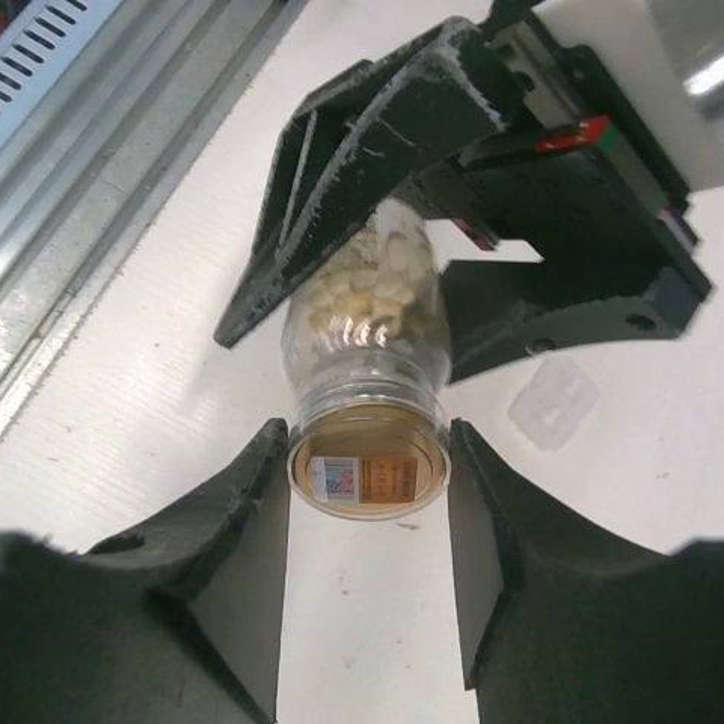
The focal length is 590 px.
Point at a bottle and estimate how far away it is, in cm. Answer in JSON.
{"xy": [365, 331], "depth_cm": 15.6}
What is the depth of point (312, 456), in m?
0.137
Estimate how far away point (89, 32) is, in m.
0.359
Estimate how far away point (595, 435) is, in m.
0.436
